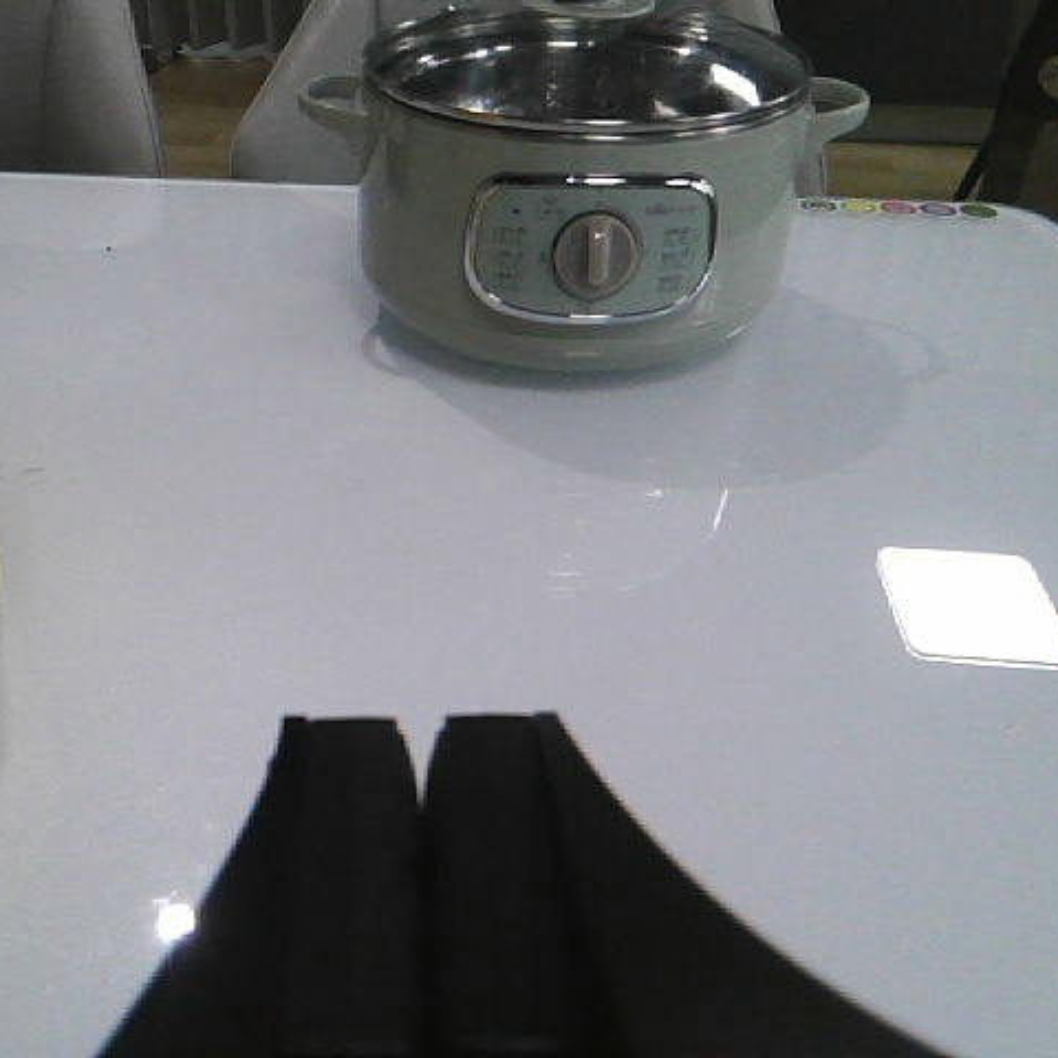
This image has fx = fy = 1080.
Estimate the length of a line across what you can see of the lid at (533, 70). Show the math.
Real size ≈ 23.1 cm
Edge pixels: (364, 64), (809, 80)
Size in the image = √((809 − 364)² + (80 − 64)²) = 445 px
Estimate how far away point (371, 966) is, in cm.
7.5
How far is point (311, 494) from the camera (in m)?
0.506
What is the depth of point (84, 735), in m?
0.389
